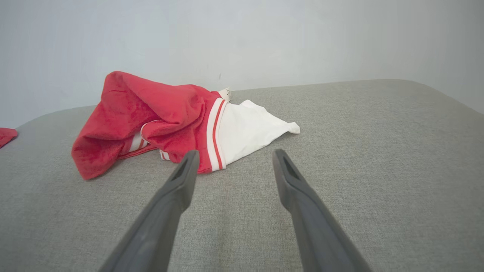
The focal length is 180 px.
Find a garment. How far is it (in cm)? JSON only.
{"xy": [170, 121], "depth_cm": 20.7}
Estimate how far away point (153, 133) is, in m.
0.202
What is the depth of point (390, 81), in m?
0.407
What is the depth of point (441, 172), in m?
0.183
